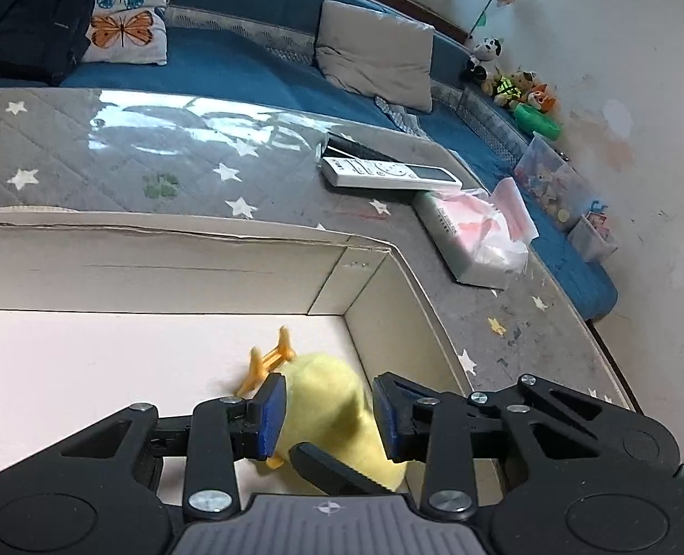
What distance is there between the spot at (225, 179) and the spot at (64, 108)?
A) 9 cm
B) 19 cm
B)
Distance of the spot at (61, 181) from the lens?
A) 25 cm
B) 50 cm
A)
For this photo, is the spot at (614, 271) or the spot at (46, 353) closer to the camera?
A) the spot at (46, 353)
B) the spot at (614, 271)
A)
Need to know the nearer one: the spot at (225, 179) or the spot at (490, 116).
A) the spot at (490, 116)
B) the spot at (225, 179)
B)
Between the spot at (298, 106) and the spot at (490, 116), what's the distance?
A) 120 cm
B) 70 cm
A)
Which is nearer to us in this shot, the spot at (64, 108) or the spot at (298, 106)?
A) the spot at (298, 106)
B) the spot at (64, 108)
B)
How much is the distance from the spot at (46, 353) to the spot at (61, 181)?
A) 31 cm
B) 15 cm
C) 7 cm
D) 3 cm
B)
